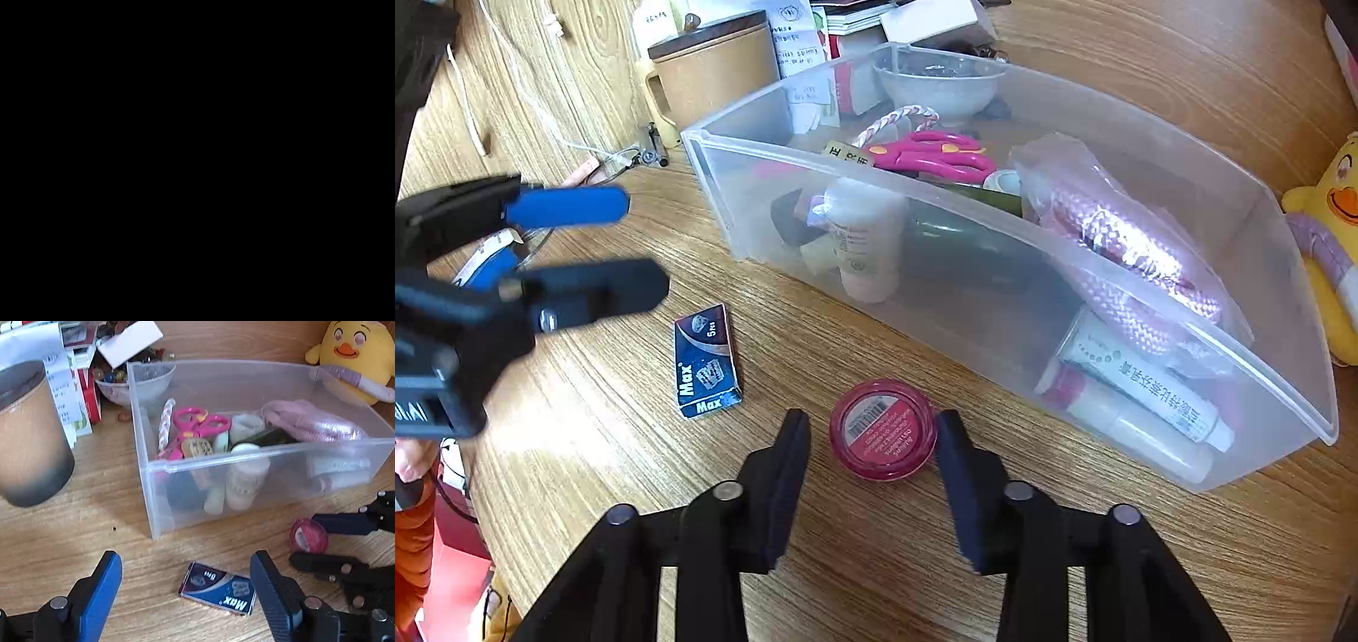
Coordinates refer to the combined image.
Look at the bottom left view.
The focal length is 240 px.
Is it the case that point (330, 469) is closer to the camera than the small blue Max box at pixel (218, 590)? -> no
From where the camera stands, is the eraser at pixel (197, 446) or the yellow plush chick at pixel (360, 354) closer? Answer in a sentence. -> For the eraser at pixel (197, 446) versus the yellow plush chick at pixel (360, 354), closer to the camera is the eraser.
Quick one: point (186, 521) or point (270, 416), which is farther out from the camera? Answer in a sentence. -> Given point (270, 416) and point (186, 521), the farther one from the lens is point (270, 416).
